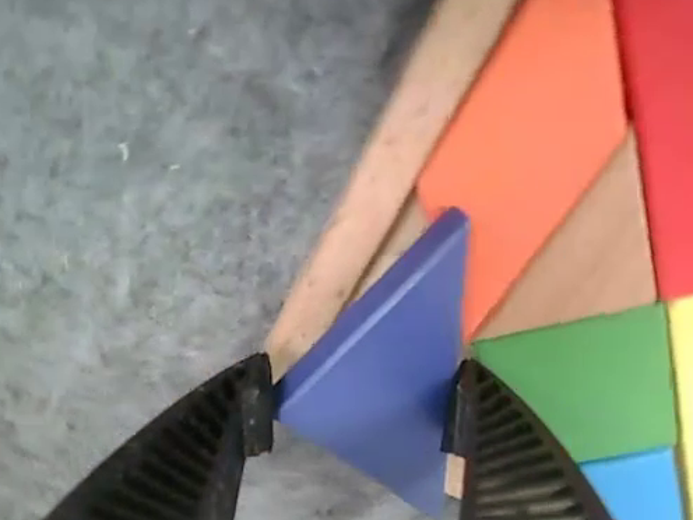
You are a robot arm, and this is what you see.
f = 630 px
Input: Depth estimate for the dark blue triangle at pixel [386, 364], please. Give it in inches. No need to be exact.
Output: 5 inches
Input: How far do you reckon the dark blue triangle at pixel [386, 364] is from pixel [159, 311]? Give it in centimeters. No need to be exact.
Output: 6 centimeters
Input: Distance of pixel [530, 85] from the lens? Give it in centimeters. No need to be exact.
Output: 11 centimeters
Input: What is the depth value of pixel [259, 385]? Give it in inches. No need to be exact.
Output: 4 inches
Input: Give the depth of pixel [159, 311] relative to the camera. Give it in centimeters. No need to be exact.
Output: 14 centimeters
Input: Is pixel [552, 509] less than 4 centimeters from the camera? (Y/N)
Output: N
